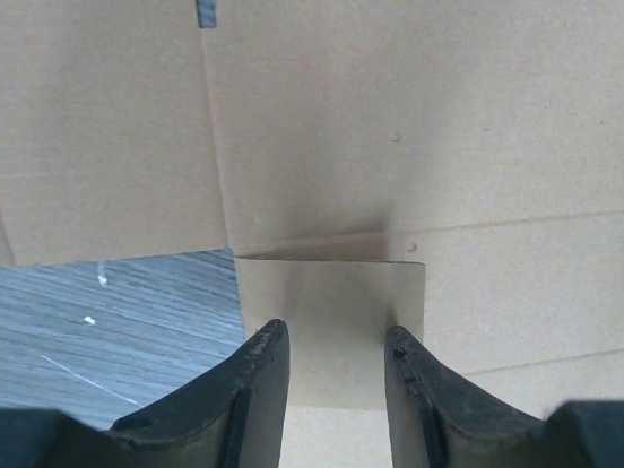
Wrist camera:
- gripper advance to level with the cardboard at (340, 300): 0.7 cm
